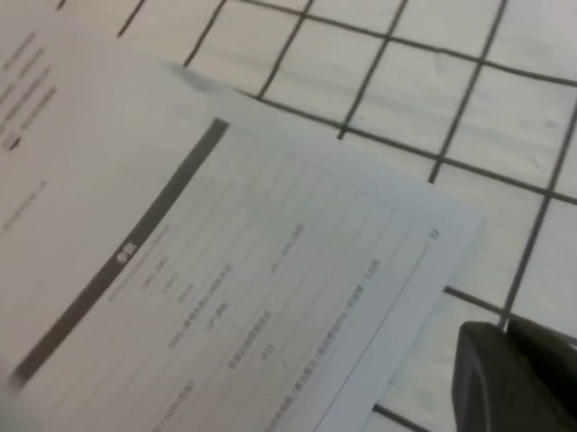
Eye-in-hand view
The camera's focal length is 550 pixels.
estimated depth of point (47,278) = 9.1 inches
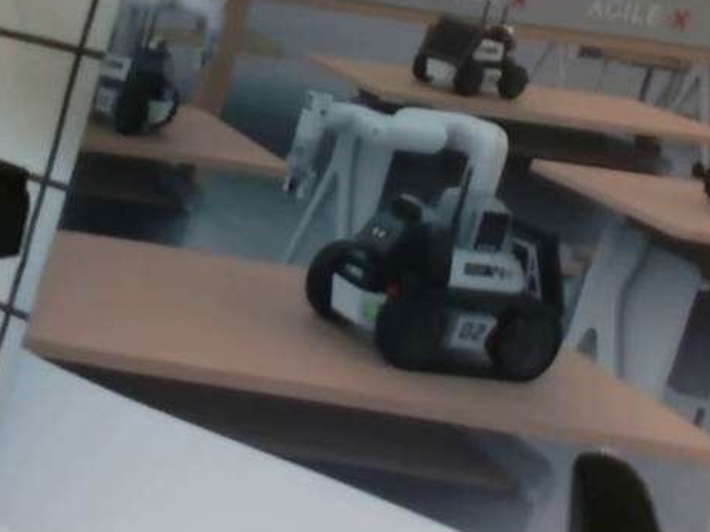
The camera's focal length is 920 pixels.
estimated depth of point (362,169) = 9.1 inches
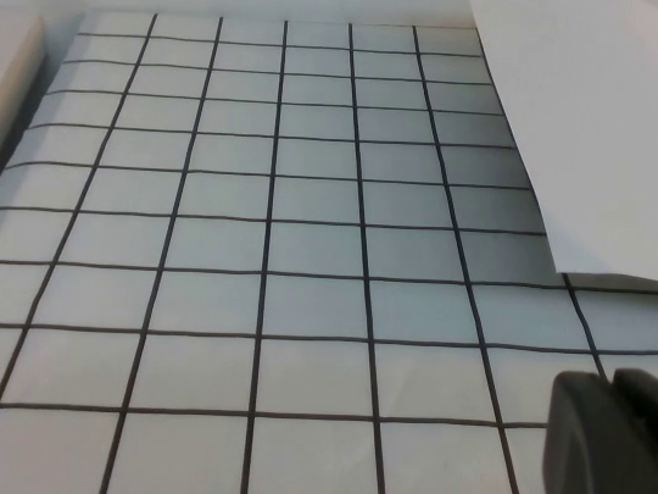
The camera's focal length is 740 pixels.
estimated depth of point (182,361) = 13.0 inches
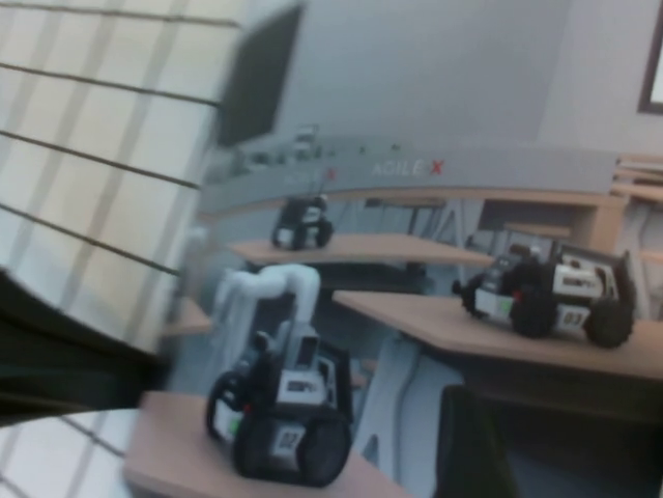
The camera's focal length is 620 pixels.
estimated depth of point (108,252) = 11.8 inches
